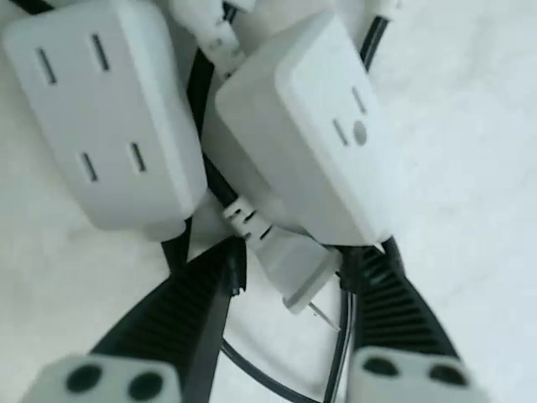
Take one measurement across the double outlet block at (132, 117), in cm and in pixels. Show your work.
True size ≈ 3.1 cm
Edge pixels: (48, 142), (187, 102)
Apparent size = sqrt((187 - 48)^2 + (142 - 102)^2) = 145 px
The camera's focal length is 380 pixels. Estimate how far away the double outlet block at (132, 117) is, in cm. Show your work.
Distance from the camera = focal length * true size / apparent size = 380 * 3.1 / 145 = 8.1 cm
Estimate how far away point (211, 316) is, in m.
0.096
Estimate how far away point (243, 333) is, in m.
0.129
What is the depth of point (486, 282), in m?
0.136
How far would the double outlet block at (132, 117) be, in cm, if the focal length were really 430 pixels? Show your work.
Distance from the camera = focal length * true size / apparent size = 430 * 3.1 / 145 = 9.2 cm
